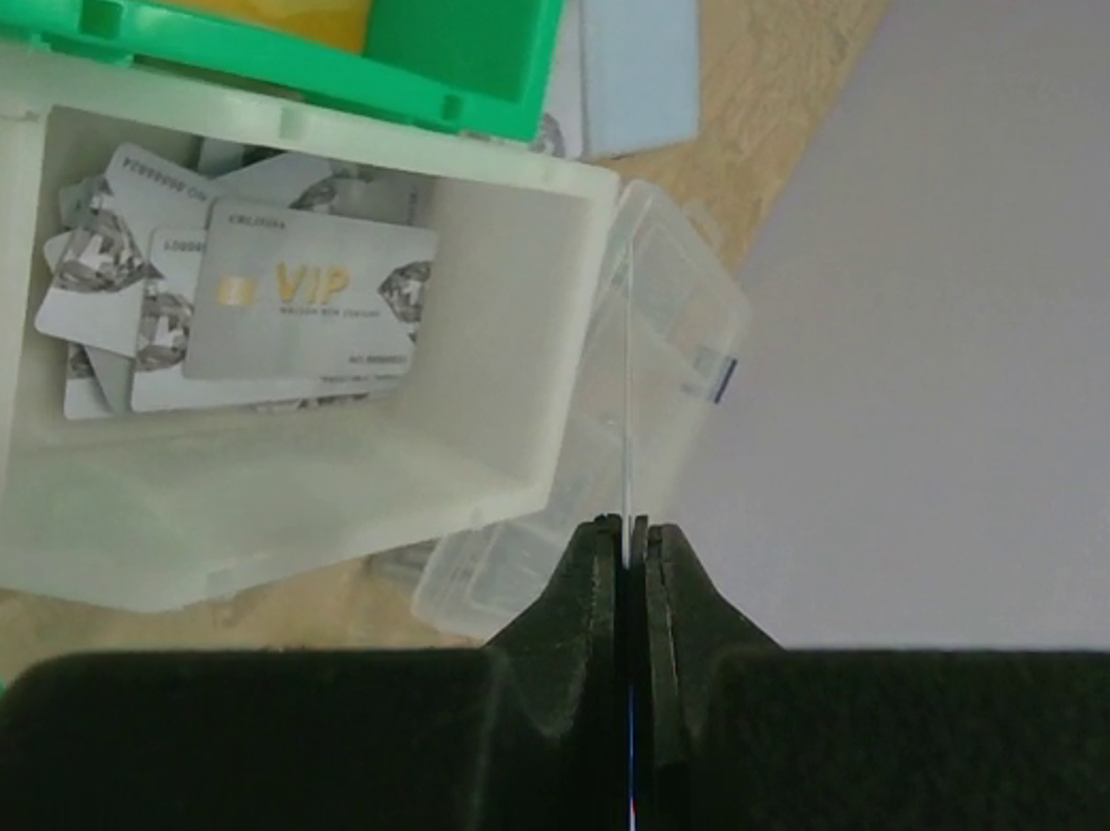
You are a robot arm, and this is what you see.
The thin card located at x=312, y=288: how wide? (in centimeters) roughly 5.3 centimeters
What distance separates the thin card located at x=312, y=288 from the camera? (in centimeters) Close to 29.4 centimeters.
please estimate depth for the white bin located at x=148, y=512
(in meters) The depth is 0.237 meters.
